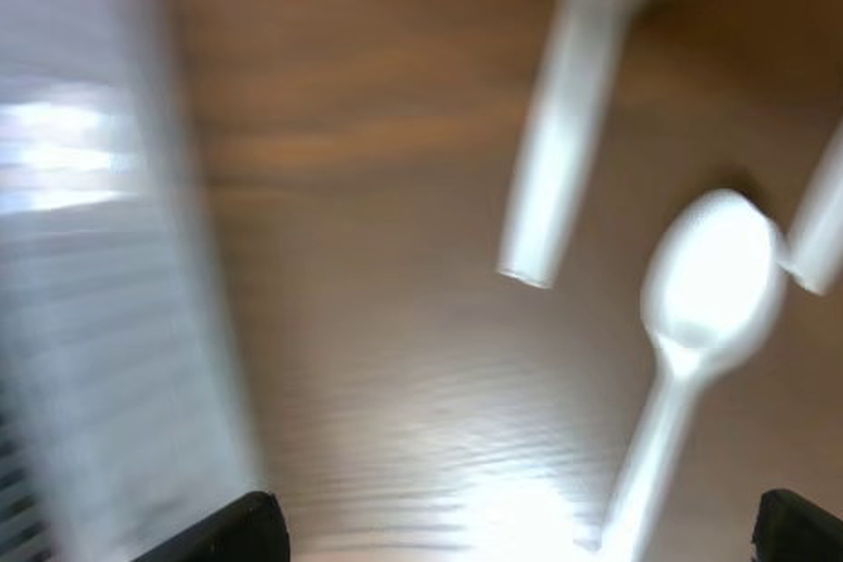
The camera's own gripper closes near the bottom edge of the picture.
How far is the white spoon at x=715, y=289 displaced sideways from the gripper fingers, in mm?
77 millimeters to the right
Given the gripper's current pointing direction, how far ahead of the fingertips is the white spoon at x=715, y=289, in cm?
13.6 centimeters
